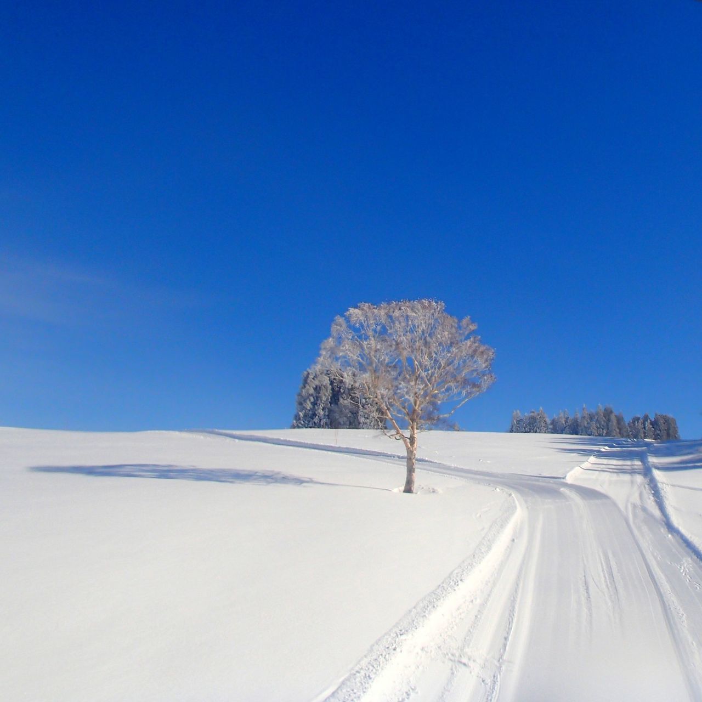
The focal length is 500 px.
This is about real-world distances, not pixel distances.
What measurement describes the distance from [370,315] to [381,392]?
3.06m

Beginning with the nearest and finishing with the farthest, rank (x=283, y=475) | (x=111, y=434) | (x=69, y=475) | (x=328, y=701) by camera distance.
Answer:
1. (x=328, y=701)
2. (x=69, y=475)
3. (x=283, y=475)
4. (x=111, y=434)

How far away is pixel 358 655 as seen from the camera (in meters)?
4.88

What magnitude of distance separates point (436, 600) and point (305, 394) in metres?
66.5

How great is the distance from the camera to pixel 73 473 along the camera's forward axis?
19203 mm

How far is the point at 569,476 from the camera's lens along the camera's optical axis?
92.9 feet

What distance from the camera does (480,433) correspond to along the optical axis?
216ft

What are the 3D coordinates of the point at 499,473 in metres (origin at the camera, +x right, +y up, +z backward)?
(8.96, -7.38, -30.27)

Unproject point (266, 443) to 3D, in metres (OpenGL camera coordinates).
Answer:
(-7.37, -8.14, -44.03)

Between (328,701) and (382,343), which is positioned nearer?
(328,701)

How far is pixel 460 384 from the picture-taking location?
797 inches

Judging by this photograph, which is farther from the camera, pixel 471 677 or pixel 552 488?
pixel 552 488

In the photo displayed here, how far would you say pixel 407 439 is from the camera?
811 inches

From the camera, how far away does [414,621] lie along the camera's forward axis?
5.82m

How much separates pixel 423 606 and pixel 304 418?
66.7 meters

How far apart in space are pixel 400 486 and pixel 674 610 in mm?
15543

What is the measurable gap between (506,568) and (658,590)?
2.26m

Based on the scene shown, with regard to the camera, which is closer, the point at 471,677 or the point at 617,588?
the point at 471,677

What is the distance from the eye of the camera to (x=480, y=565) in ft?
28.0

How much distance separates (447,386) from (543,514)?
6474 millimetres

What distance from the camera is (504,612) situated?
6.50m

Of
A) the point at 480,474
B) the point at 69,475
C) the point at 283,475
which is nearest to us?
the point at 69,475

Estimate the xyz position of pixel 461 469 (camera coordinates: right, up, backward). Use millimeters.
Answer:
(6984, -7504, -31781)
